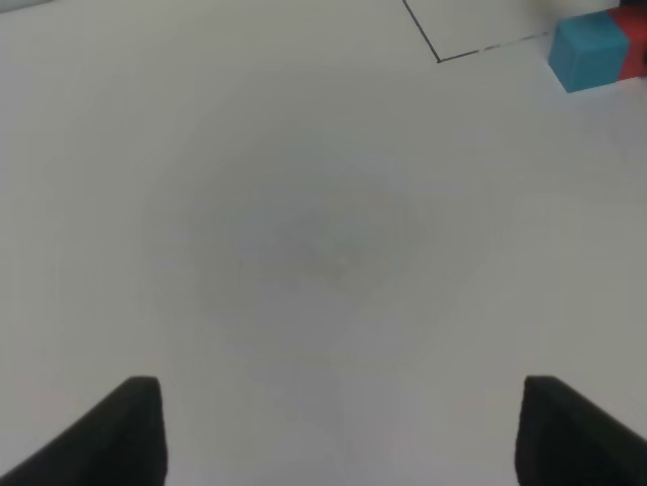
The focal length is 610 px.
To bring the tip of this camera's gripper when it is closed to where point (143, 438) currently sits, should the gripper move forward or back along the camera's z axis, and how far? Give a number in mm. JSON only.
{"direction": "back", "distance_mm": 20}

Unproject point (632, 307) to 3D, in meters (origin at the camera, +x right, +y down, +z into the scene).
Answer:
(0.166, 0.033, 0.340)

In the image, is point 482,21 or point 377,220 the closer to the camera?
point 377,220

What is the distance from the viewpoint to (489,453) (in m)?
0.099

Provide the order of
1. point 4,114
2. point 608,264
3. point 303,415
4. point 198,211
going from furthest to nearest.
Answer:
point 4,114, point 198,211, point 608,264, point 303,415

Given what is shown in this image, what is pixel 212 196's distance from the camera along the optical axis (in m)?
0.412

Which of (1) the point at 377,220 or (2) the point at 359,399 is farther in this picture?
(1) the point at 377,220

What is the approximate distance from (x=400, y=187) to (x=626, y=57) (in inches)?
7.39

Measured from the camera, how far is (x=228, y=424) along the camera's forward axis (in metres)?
0.315

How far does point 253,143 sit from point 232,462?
22.6 centimetres

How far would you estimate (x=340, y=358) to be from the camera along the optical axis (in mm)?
333

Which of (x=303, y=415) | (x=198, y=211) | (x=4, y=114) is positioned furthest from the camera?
(x=4, y=114)

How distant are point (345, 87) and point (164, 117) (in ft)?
0.453

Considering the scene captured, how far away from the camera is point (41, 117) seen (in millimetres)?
470

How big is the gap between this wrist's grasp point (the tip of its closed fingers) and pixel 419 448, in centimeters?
19.5

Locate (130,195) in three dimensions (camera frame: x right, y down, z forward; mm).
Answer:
(-134, -35, 418)

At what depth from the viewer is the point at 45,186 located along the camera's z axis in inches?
16.86

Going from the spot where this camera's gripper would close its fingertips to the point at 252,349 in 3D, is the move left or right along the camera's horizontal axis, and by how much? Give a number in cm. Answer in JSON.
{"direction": "left", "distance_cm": 4.6}

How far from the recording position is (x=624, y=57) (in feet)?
1.416

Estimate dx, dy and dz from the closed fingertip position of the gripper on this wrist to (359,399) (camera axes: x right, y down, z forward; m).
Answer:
(0.012, 0.049, 0.195)

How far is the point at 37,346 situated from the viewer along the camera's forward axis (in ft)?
1.154

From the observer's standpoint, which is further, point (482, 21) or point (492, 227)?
point (482, 21)

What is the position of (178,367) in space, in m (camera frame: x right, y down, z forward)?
(-0.083, 0.066, 0.338)

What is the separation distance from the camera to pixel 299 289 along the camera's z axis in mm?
362

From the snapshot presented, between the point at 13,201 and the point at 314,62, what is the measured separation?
0.243 m

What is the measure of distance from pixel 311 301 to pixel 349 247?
0.044 metres

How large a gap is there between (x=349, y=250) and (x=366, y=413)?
104 mm
